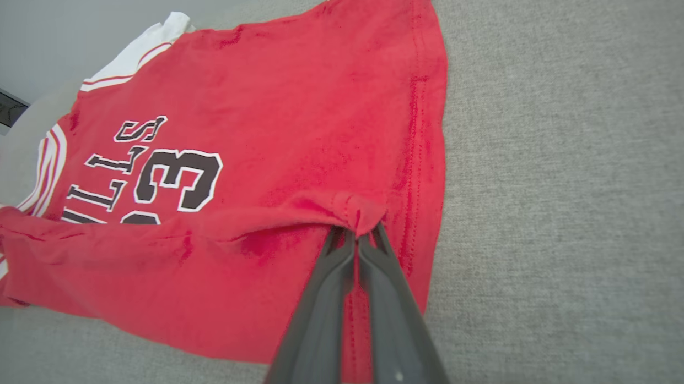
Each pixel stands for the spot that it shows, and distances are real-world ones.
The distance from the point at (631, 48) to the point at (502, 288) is 14.5 cm.
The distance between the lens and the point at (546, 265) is 10.9 cm.
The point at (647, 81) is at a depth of 12.3 cm.
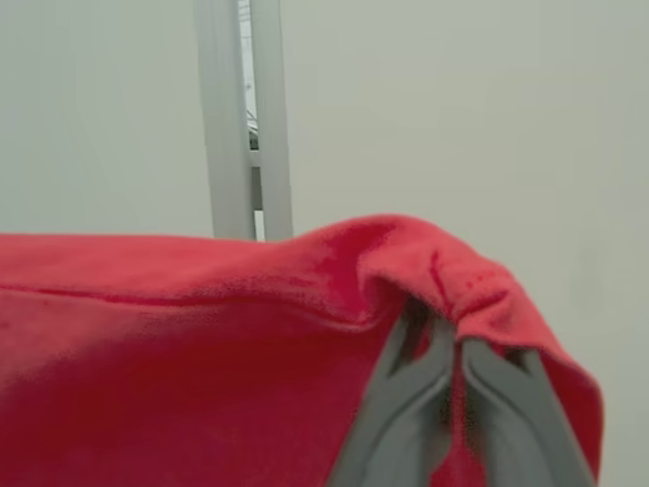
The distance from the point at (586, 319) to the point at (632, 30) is 26.3 cm.
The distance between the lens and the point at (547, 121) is 53.1 cm.
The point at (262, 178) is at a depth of 63.0 cm.
